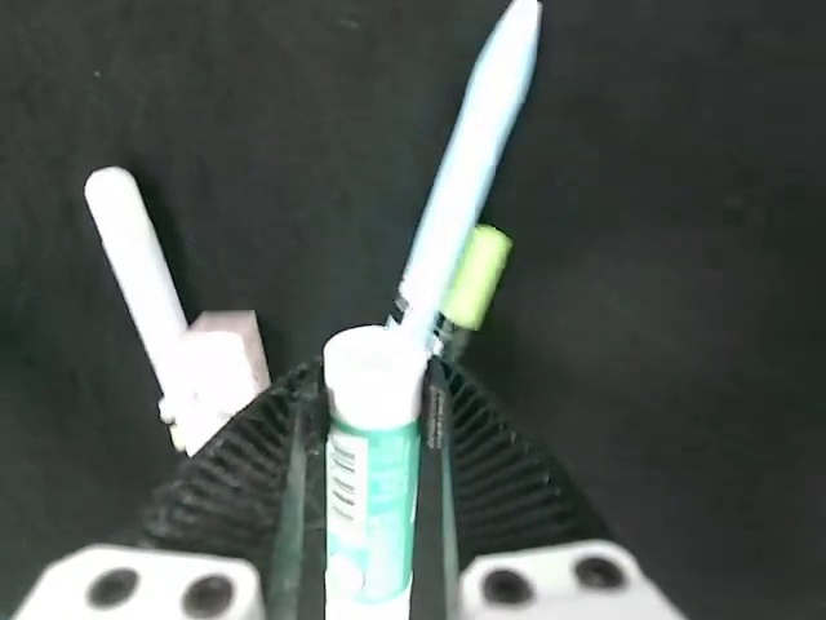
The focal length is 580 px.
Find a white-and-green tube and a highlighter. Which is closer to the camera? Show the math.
White-and-green tube: at (373, 478), depth ≈ 13.0 cm
Highlighter: at (473, 274), depth ≈ 15.1 cm
Depths: 13.0 < 15.1
Answer: white-and-green tube
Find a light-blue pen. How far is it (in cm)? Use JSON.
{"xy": [473, 155], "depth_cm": 13.5}
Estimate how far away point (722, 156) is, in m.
0.140
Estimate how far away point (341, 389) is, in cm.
12.5
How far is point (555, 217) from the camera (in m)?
0.149
